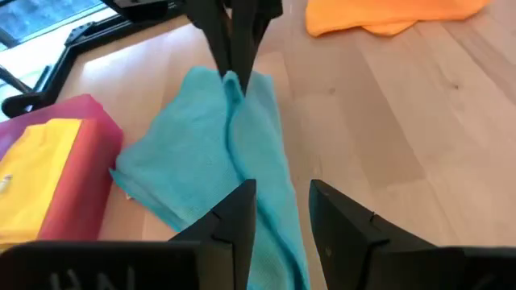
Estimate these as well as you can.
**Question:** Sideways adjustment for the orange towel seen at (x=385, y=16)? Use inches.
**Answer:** Right 5.8 in

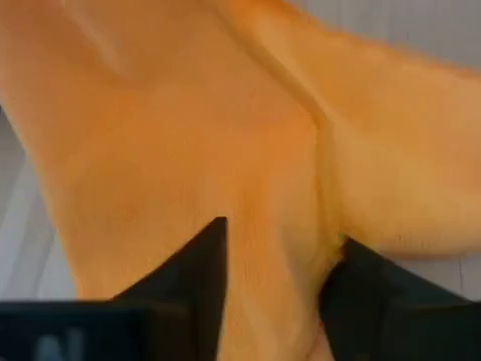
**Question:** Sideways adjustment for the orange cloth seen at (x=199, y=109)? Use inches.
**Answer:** Left 1.3 in

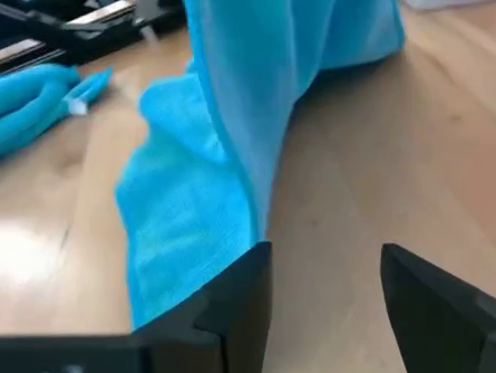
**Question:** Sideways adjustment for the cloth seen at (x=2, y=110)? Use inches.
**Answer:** Left 11.3 in

